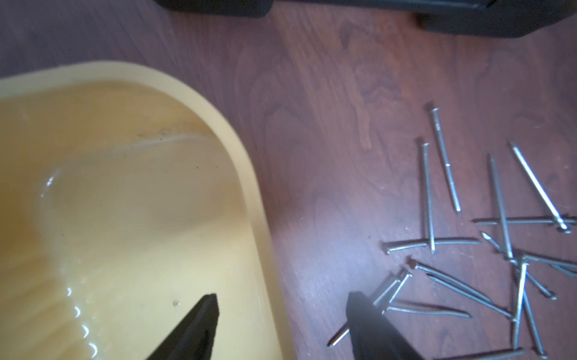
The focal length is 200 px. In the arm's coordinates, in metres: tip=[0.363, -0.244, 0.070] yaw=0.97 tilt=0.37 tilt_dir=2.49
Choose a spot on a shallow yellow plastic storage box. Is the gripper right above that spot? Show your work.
Shallow yellow plastic storage box: at (133, 221)
Spot straight below the gripper: (282, 251)
Offset right in the picture ≈ -0.104 m
Offset up in the picture ≈ 0.022 m
Picture right, in the arm's axes = (cos(yaw), sin(yaw)) = (cos(0.97), sin(0.97)) = (0.565, 0.825)
Picture up, in the arm's axes = (-sin(yaw), cos(yaw)) = (-0.825, 0.565)
Move = offset right × picture right + offset up × picture up = -0.104 × (0.565, 0.825) + 0.022 × (-0.825, 0.565) = (-0.077, -0.073) m
Goal = tip + move = (0.363, -0.244) + (-0.077, -0.073) = (0.286, -0.317) m
Distance to move = √((-0.077)² + (-0.073)²) = 0.106 m
Lined up (within 0.02 m)? 0.106 ≥ 0.02, so no
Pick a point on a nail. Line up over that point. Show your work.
Nail: at (433, 111)
Spot straight below the gripper: (282, 251)
Offset right in the picture ≈ 0.105 m
Offset up in the picture ≈ 0.093 m
Picture right, in the arm's axes = (cos(yaw), sin(yaw)) = (cos(0.97), sin(0.97)) = (0.565, 0.825)
Picture up, in the arm's axes = (-sin(yaw), cos(yaw)) = (-0.825, 0.565)
Move = offset right × picture right + offset up × picture up = 0.105 × (0.565, 0.825) + 0.093 × (-0.825, 0.565) = (-0.017, 0.139) m
Goal = tip + move = (0.363, -0.244) + (-0.017, 0.139) = (0.346, -0.105) m
Distance to move = √((-0.017)² + 0.139²) = 0.140 m
Already lined up (within 0.02 m)? 0.140 ≥ 0.02, so no
